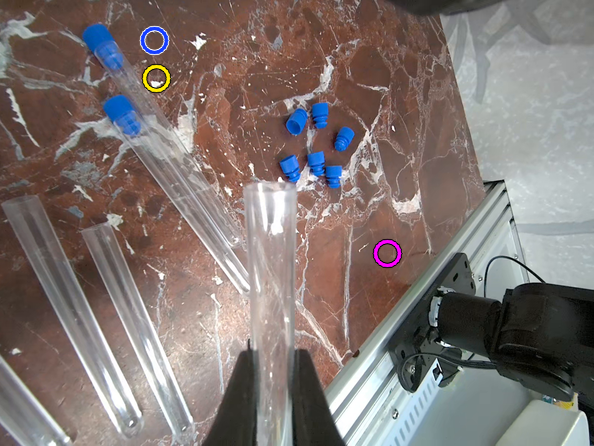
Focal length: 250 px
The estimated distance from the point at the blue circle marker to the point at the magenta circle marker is 300 mm.
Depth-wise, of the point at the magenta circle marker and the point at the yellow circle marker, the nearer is the point at the yellow circle marker.
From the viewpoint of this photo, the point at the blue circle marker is 172 mm away.
